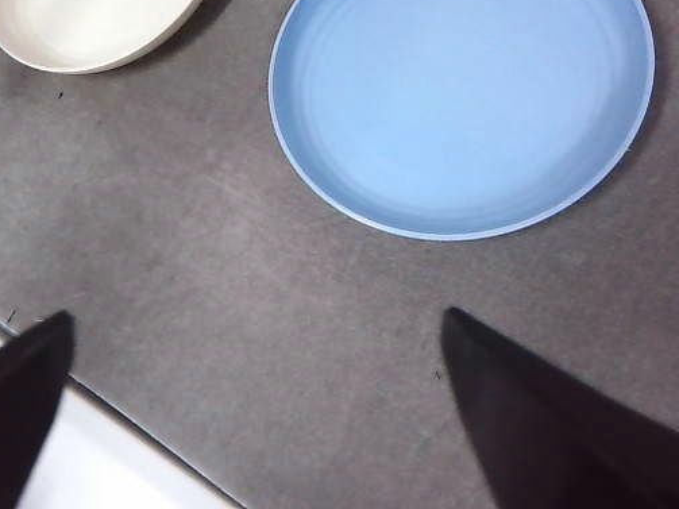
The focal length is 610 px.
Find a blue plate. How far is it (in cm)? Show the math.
Location: (463, 69)
Edges: (269, 74), (654, 74)
Size in the image = 654 − 269 = 385 px
Physical size ≈ 20.1 cm
Depth = focal length × physical size ÷ size in the image = 610 × 20.1 ÷ 385 = 31.8 cm
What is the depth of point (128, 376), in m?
0.361
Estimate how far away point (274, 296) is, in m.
0.349
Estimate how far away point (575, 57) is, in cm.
33.4
